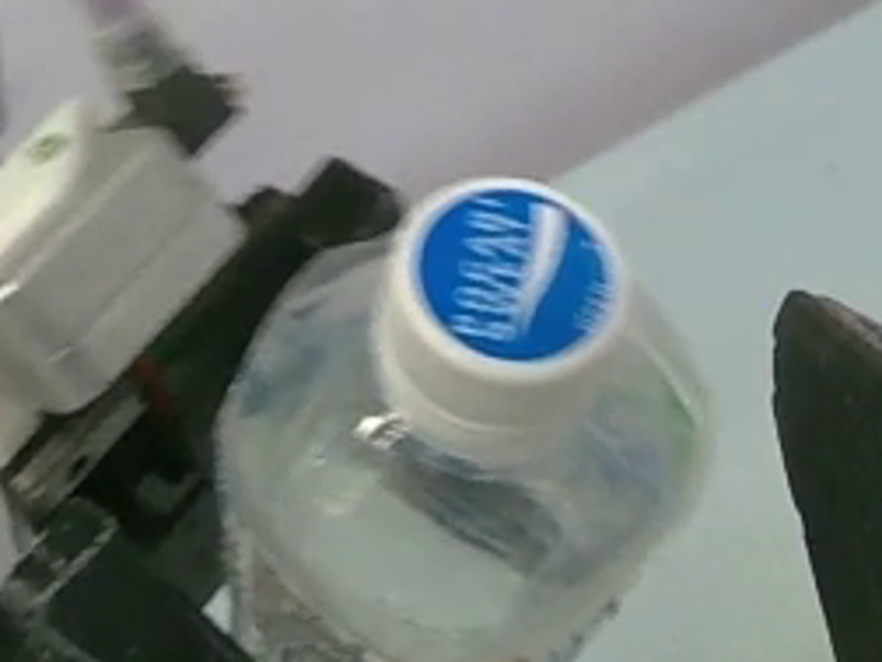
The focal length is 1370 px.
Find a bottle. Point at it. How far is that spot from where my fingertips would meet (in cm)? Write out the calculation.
Where the fingertips would meet: pixel (371, 324), depth ≈ 14.9 cm
Bottle: pixel (463, 422), depth ≈ 17.2 cm
Ahead = object depth - fingertip depth = 17.2 - 14.9 = 2.3 cm
Right of the fingertips ≈ 1.1 cm
Down from the fingertips ≈ 1.5 cm
Distance = sqrt(ahead^2 + right^2 + down^2) = sqrt(2.3^2 + 1.1^2 + 1.5^2) = 3.0 cm
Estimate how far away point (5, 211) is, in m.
0.214
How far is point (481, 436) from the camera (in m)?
0.173
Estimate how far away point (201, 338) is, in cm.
27.1
